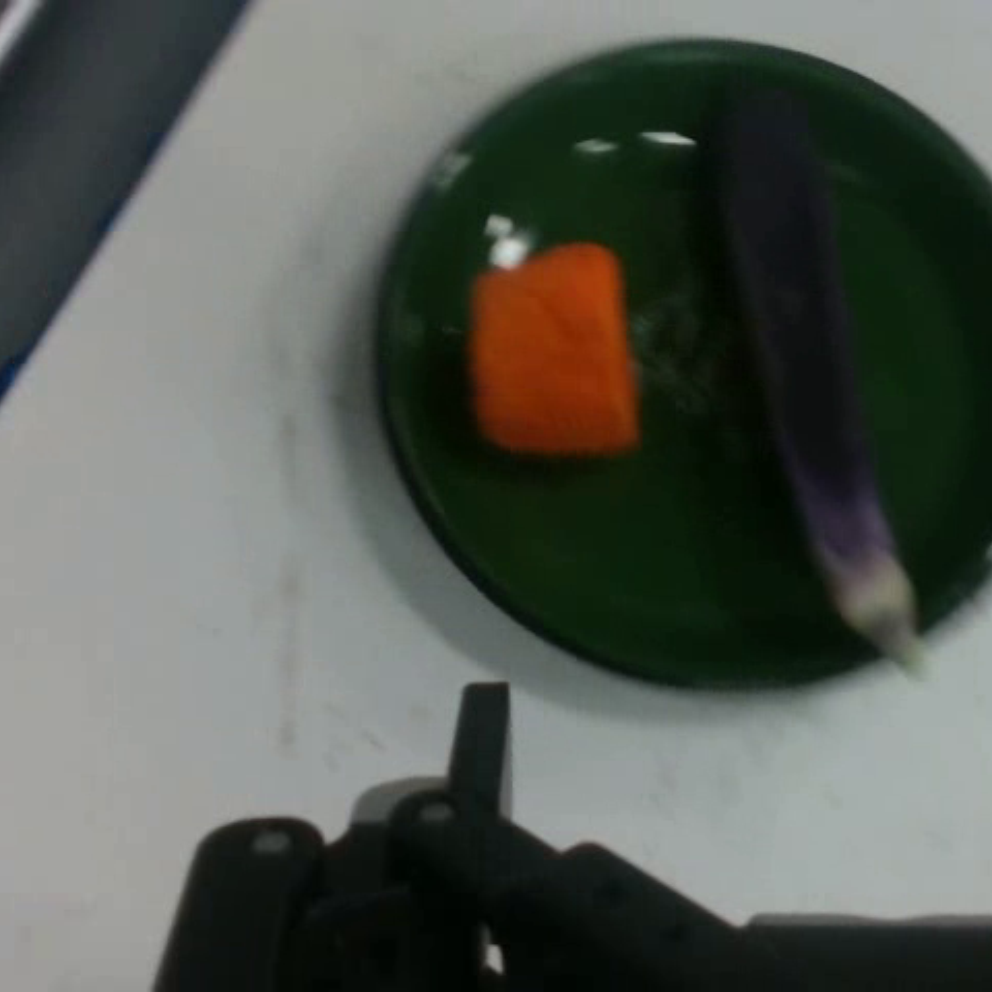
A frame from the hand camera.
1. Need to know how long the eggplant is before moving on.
175 mm
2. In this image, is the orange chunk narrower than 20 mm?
No
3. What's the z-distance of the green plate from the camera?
388 mm
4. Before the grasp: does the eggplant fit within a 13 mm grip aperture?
No
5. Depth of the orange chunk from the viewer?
370 mm
